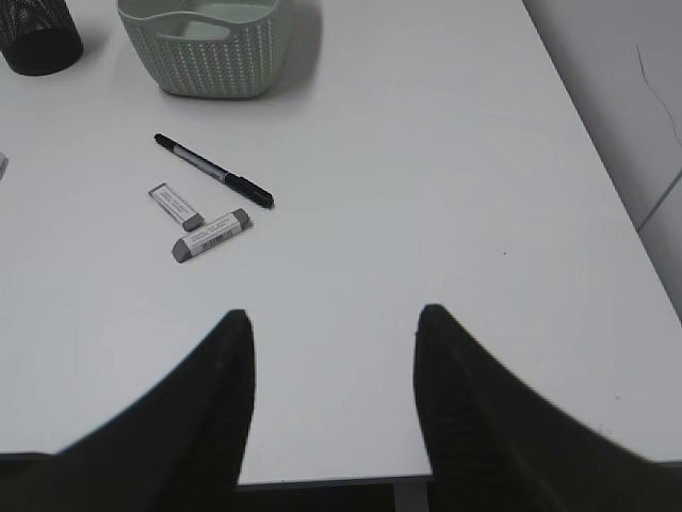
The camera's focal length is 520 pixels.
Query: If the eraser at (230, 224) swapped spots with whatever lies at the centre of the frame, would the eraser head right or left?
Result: Right.
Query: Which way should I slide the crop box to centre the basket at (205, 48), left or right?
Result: Left.
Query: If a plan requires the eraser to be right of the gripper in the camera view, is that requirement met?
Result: No.
